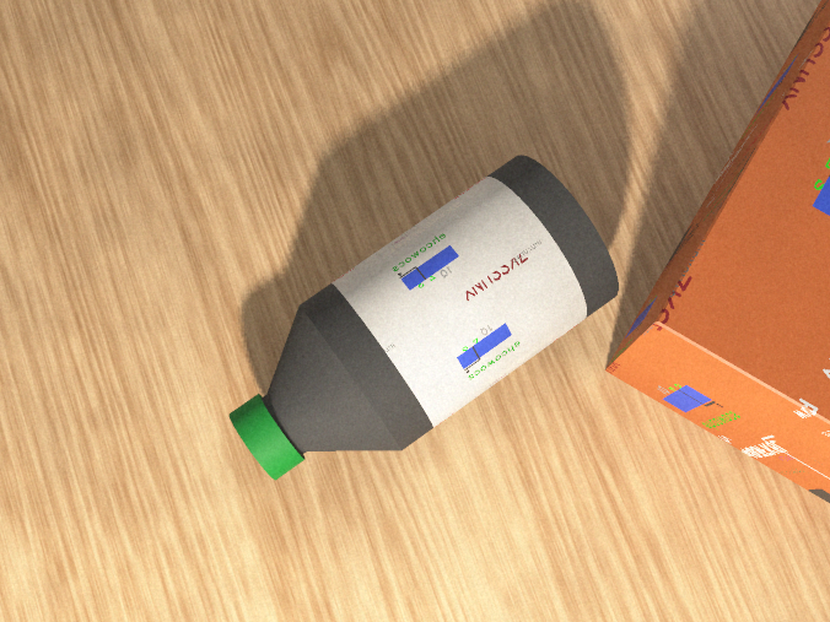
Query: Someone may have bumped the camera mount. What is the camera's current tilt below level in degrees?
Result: 77°
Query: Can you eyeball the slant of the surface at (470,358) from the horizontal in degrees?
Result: 45°
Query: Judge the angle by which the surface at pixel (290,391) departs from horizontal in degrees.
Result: 38°
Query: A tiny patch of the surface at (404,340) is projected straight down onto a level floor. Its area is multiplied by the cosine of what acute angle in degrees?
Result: 11°
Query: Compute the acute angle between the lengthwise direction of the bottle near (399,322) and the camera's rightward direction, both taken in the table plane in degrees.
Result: 35°
